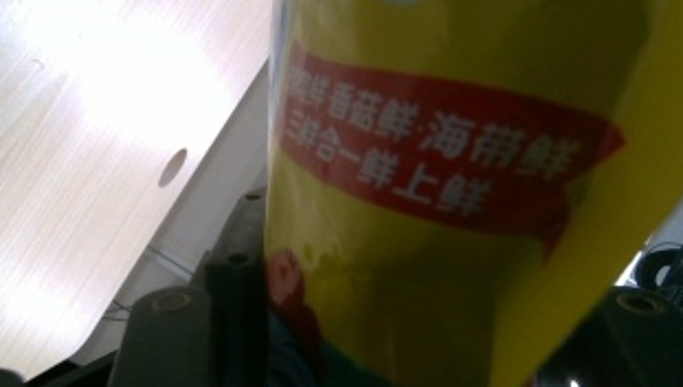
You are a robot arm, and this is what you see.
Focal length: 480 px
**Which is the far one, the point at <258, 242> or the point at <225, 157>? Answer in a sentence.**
Between the point at <258, 242> and the point at <225, 157>, the more distant from the lens is the point at <225, 157>.

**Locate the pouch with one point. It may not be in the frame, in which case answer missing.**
<460, 146>

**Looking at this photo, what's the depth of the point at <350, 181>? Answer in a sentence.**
The point at <350, 181> lies at roughly 55 millimetres from the camera.

